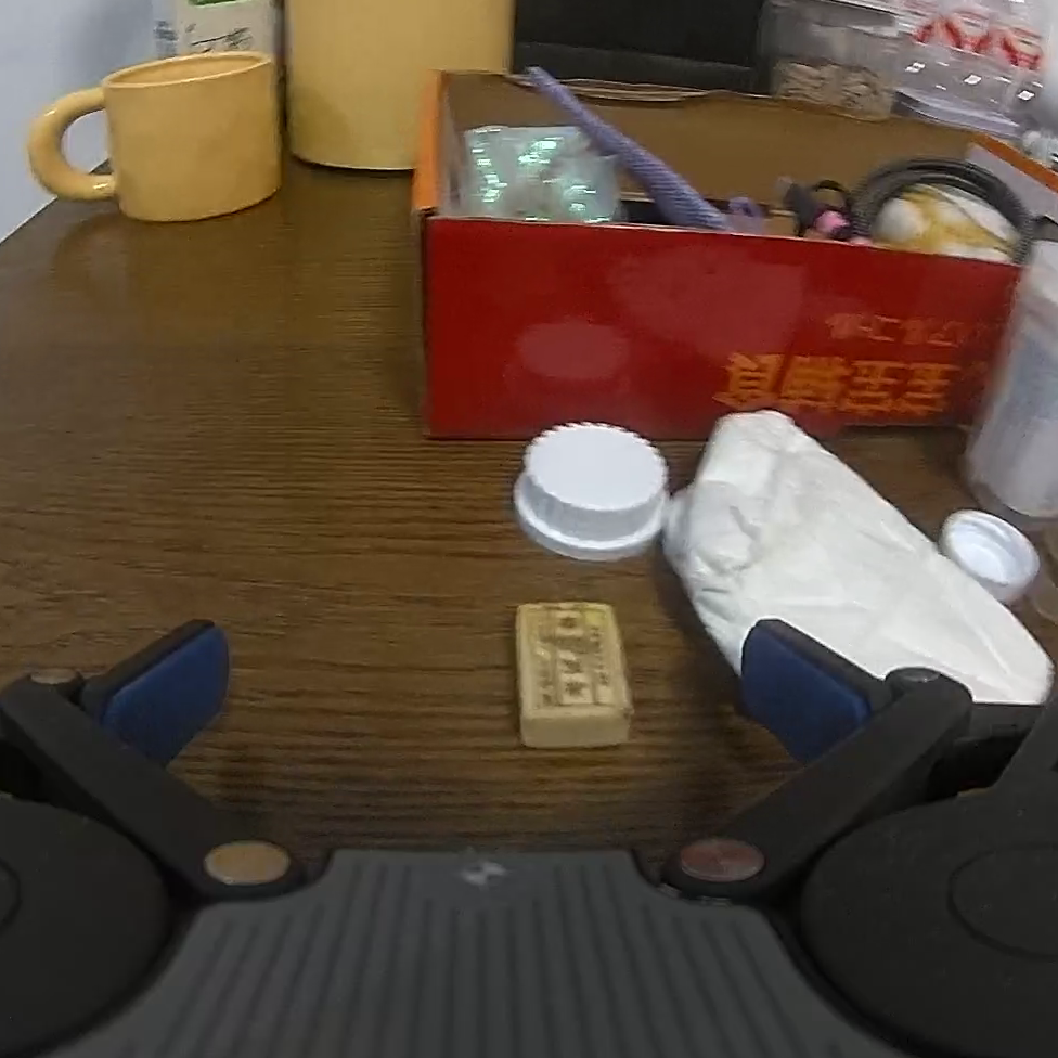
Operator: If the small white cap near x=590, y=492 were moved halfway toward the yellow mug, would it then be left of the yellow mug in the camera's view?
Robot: no
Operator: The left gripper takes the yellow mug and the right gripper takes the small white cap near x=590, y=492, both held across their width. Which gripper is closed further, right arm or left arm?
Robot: right arm
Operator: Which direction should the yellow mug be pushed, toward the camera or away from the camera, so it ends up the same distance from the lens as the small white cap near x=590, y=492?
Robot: toward the camera
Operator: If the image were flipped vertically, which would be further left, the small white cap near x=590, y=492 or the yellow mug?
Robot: the yellow mug
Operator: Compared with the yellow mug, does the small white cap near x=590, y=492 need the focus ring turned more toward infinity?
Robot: no
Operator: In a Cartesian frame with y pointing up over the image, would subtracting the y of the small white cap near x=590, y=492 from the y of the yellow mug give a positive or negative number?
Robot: positive
